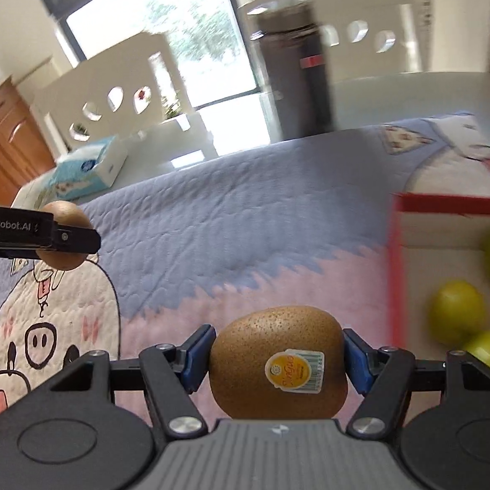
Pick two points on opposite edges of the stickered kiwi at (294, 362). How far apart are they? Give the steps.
Physical span ≈ 4.9 cm
Endpoints: (209, 364), (343, 361)
Apparent span = sqrt((343 - 209)^2 + (364 - 361)^2) = 134 px
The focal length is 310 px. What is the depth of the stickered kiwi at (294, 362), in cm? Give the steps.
Distance from the camera = focal length * physical span / apparent span = 310 * 4.9 / 134 = 11.3 cm
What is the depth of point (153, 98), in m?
0.56
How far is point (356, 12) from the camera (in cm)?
46.2
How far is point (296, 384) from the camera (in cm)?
10.2
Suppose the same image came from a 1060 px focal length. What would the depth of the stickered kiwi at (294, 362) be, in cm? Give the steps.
Distance from the camera = focal length * physical span / apparent span = 1060 * 4.9 / 134 = 38.8 cm
